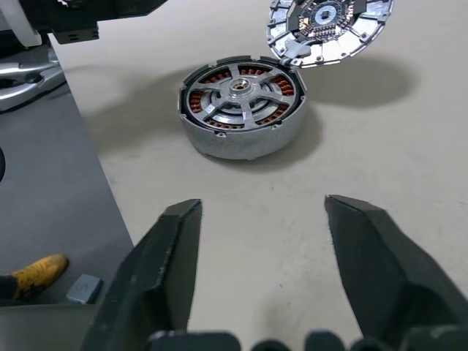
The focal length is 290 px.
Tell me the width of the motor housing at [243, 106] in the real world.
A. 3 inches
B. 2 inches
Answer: A.
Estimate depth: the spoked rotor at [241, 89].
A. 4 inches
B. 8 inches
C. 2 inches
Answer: B.
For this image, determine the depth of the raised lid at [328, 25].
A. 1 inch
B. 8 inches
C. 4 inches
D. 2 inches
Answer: B.
